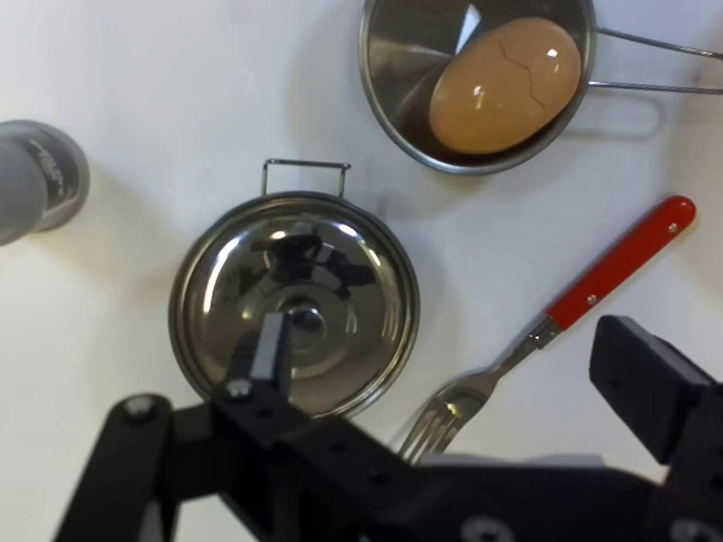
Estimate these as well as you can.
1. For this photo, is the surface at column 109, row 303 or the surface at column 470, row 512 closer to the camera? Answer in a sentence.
The surface at column 470, row 512 is nearer.
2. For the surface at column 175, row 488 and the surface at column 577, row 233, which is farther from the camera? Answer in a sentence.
The surface at column 577, row 233 is deeper.
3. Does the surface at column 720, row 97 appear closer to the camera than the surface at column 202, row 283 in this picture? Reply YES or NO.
NO
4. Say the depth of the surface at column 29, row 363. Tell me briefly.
About 0.239 meters from the camera.
